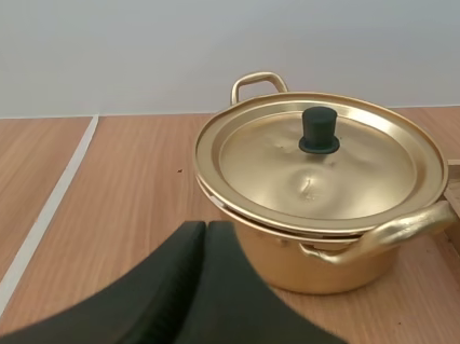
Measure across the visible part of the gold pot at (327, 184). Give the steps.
True size ≈ 18.9 cm
Edge pixels: (256, 73), (387, 269)
Size in the image = √((387 − 256)² + (269 − 73)²) = 236 px
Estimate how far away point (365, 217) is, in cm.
23.2
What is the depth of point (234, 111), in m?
0.338
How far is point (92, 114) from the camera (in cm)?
49.6
